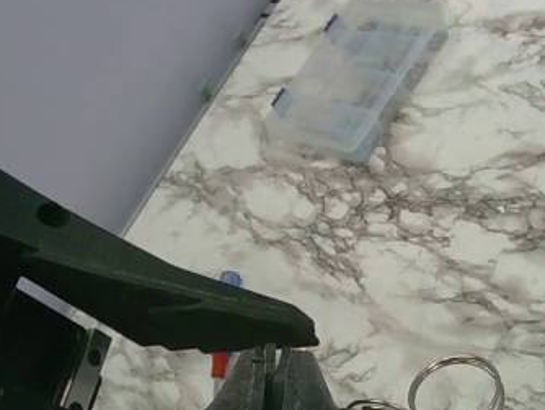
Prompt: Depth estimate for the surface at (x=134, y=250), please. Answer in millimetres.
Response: 184 mm.

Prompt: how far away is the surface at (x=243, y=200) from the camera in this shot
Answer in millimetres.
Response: 764 mm.

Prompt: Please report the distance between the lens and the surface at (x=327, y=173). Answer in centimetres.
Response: 72 cm.

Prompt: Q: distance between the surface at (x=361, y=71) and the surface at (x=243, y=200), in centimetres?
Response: 20 cm.

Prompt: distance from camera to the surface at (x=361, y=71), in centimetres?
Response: 75 cm.

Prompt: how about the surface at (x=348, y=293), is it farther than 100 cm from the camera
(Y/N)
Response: N.

